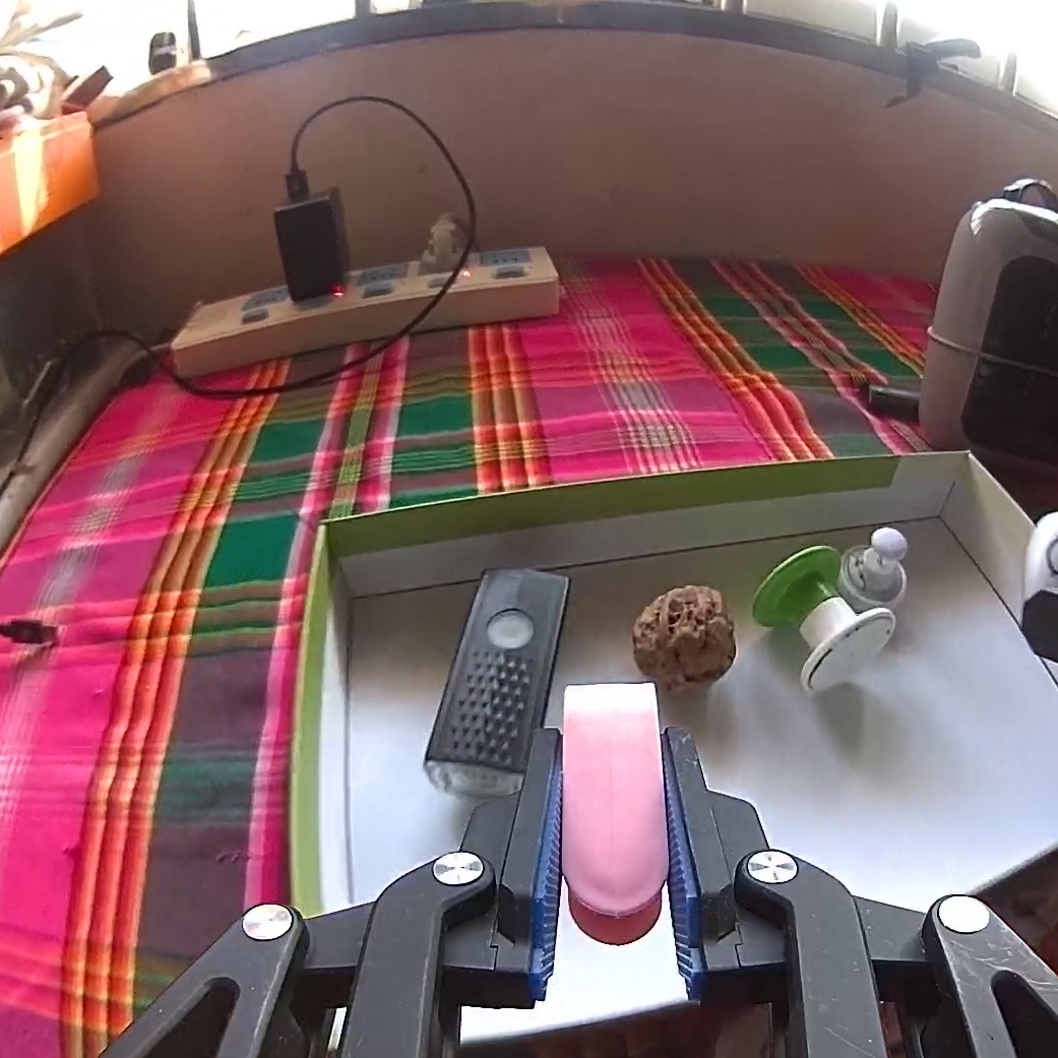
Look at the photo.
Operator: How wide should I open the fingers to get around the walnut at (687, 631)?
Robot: Around 2.7 cm across.
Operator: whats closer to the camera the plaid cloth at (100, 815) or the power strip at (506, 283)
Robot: The plaid cloth is closer to the camera.
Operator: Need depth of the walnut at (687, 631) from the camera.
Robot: Roughly 16.2 cm.
